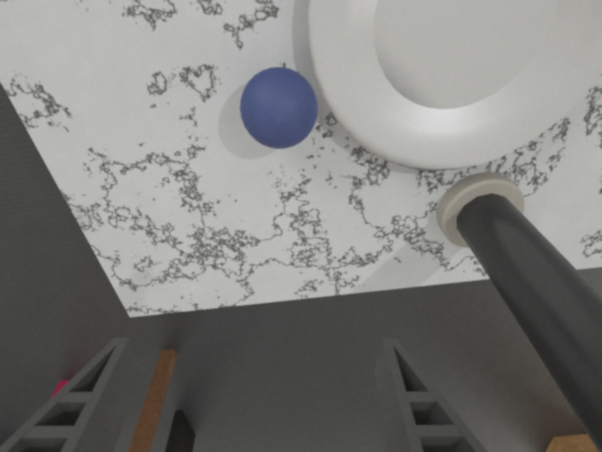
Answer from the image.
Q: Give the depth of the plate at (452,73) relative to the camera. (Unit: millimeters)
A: The camera is 331 mm from the plate at (452,73).
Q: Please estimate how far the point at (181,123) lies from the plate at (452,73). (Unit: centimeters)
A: They're about 26 cm apart.
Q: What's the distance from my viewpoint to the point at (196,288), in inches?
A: Maybe 19 in.
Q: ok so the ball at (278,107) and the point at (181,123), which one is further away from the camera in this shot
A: Looks like the point at (181,123).
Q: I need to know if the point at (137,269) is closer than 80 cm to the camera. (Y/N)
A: Y
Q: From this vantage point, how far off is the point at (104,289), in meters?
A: 1.51 m.
